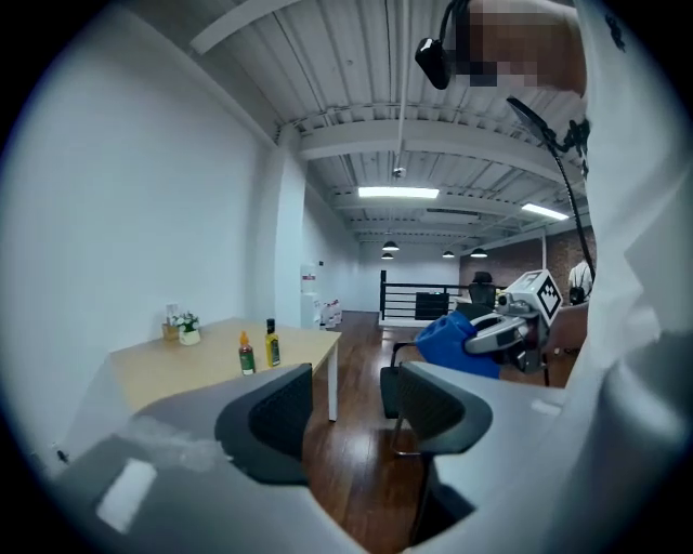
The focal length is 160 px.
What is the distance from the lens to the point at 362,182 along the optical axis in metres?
2.903

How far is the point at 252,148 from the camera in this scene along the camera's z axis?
1.251m

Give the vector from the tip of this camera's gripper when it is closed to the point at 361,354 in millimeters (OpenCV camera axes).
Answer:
(155, 1014, 2122)

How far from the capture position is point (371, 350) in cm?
237.3

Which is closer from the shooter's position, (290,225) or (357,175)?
(290,225)

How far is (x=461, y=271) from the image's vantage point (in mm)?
4681

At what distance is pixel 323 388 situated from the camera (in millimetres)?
1465

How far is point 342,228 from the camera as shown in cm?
455.0

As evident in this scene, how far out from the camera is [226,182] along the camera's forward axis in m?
1.066

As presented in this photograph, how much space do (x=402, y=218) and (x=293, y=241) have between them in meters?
3.576

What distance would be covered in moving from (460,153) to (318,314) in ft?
9.461

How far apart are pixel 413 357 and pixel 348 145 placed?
2.818 m

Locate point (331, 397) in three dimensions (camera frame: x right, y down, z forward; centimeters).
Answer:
(-13.0, 85.1, 103.2)

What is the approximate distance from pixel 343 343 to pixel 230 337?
6.533 feet

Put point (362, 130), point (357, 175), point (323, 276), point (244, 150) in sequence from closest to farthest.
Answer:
point (244, 150), point (362, 130), point (357, 175), point (323, 276)

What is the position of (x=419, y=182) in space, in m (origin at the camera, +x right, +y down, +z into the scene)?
(1.321, -1.867, 2.685)

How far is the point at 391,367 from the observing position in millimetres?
1154

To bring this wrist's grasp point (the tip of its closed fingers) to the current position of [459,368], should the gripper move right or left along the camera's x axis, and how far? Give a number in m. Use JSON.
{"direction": "right", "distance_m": 0.136}

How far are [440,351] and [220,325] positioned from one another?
1.389 metres

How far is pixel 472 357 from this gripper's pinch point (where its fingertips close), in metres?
0.172

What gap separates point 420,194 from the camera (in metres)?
2.092

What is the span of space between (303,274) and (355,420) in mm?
1856

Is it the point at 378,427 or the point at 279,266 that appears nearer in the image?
the point at 378,427

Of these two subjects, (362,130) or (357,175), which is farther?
(357,175)

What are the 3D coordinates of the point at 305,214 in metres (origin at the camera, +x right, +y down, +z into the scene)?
(-0.723, -1.087, 2.533)

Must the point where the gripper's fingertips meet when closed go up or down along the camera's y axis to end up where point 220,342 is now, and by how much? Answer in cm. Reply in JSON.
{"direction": "down", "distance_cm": 29.9}

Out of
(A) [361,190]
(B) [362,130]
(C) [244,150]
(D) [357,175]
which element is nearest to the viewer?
(C) [244,150]
